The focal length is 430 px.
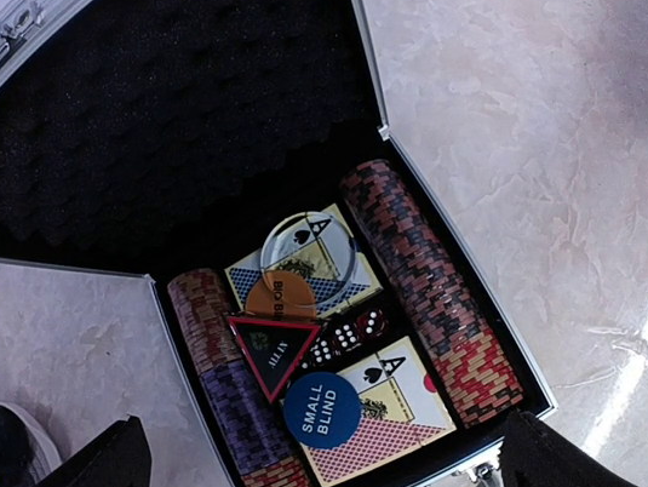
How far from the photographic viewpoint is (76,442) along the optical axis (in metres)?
0.320

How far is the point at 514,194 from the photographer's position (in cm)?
27.5

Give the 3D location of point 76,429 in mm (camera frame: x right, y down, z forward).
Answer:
(-227, 173, 324)

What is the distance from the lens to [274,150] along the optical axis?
0.260 metres

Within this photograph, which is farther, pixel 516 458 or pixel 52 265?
pixel 52 265

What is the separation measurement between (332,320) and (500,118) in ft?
0.627

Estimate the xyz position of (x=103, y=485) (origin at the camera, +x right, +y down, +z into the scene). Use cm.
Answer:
(-4.6, 5.1, 7.1)

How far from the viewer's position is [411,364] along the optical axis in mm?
242

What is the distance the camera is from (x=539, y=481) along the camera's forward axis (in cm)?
7.4

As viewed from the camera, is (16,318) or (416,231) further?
(16,318)

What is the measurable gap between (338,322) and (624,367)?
0.639 feet

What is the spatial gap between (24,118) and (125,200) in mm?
92

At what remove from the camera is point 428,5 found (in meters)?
0.335

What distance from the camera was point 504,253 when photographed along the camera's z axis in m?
0.267

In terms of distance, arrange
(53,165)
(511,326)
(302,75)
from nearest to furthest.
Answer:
(53,165), (302,75), (511,326)

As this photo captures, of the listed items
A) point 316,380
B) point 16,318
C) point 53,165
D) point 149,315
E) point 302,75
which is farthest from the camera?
point 16,318

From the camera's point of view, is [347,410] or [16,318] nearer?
[347,410]

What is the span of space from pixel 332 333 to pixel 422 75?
0.690 ft

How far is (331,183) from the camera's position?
0.276 meters

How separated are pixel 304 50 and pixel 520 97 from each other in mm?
194

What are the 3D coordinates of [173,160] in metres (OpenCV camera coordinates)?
(-0.076, -0.042, 0.205)

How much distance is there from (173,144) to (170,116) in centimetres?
2.6

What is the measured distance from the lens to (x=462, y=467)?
212 millimetres
